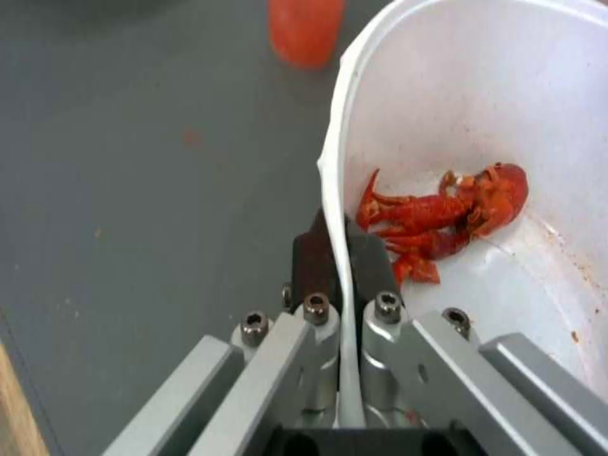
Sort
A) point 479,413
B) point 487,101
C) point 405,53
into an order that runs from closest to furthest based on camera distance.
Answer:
point 479,413 → point 405,53 → point 487,101

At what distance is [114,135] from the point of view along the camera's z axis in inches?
8.22

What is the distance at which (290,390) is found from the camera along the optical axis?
7.3 centimetres

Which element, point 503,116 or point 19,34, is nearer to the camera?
point 503,116

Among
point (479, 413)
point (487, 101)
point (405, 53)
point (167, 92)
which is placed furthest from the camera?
point (167, 92)

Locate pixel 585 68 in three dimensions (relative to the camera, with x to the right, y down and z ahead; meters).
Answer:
(0.140, -0.059, 0.152)

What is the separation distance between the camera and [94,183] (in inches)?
7.61

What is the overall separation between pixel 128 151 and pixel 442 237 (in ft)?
0.676

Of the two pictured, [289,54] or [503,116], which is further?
[289,54]

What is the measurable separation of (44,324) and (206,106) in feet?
0.459

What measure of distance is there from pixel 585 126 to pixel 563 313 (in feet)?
0.262

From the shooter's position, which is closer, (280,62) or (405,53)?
(405,53)

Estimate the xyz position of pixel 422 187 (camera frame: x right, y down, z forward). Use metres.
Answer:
(0.075, -0.019, 0.195)

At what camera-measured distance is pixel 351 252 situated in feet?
0.370

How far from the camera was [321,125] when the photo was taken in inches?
9.03

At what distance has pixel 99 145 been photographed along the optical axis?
0.205 metres

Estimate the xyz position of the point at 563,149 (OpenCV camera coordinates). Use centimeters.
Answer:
(14.6, -3.3, 17.1)

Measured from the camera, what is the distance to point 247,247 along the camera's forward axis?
18.6 centimetres

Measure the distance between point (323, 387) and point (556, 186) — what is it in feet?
0.578

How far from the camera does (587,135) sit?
16.2 cm

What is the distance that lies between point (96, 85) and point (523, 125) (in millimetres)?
286

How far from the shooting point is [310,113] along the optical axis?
233 millimetres
